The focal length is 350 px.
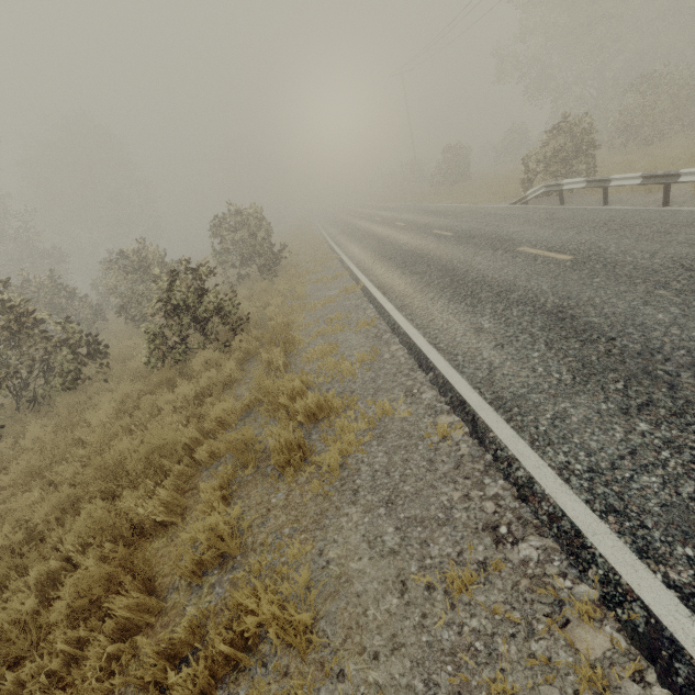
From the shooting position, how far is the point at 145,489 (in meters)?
4.99

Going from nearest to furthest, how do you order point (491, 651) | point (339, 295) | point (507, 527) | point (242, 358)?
point (491, 651) < point (507, 527) < point (242, 358) < point (339, 295)

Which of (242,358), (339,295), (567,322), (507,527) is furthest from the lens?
(339,295)

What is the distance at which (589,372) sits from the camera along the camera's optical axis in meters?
4.01

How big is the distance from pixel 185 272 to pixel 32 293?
460 inches

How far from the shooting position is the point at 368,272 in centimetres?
1151

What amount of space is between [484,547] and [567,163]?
1554 cm

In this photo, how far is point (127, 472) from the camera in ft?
17.3

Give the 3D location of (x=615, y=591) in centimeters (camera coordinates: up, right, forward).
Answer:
(-157, 172, 227)

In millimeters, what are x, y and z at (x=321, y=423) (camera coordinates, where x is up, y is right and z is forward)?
(-1088, -379, 5059)

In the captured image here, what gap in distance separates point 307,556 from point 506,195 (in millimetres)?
19877

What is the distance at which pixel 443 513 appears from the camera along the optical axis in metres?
3.23

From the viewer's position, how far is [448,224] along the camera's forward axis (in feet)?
47.3

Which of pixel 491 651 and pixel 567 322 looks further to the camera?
pixel 567 322

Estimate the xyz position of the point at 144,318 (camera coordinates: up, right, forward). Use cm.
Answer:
(112, -788, 1359)

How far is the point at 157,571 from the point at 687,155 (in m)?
20.7

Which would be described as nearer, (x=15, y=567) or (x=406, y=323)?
(x=15, y=567)

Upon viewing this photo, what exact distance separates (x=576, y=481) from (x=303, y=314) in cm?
796

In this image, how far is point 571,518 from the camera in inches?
107

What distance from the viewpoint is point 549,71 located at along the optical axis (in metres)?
25.9

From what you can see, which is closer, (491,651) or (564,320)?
(491,651)

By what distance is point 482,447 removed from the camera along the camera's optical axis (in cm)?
373

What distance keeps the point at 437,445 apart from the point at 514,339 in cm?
217
